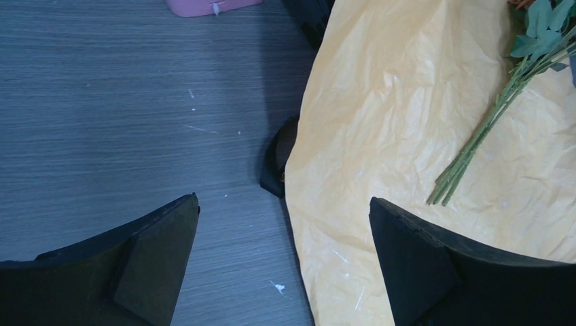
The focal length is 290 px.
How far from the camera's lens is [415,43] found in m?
0.35

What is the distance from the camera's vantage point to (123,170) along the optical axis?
0.997ft

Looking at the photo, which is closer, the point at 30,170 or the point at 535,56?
the point at 30,170

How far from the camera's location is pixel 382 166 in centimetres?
37.7

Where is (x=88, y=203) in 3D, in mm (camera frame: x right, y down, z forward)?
(-203, 40, 295)

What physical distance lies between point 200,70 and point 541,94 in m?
0.51

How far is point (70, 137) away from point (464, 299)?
348 mm

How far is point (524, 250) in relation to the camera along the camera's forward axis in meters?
0.44

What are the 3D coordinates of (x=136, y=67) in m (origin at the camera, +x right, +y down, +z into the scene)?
(-0.160, -0.101, 0.308)

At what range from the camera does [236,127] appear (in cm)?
33.5

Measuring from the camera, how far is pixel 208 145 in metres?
0.33

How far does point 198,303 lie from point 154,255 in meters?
0.26

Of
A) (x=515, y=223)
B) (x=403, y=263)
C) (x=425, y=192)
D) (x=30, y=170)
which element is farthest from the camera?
(x=515, y=223)

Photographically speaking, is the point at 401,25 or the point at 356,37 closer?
the point at 356,37

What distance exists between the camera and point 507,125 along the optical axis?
43.8cm

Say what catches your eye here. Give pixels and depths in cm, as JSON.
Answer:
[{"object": "paper", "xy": [421, 135], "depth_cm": 39.3}]

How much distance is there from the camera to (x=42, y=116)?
0.937ft

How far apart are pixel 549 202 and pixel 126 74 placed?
0.61 metres
